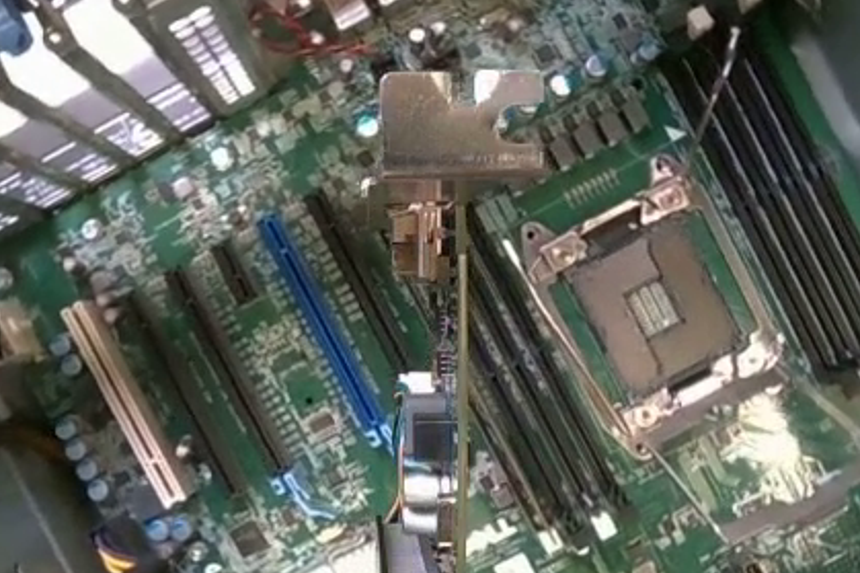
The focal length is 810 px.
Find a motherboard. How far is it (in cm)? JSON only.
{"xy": [721, 432], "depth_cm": 31.1}
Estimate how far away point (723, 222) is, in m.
0.308
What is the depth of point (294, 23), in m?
0.288
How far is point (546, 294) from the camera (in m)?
0.310
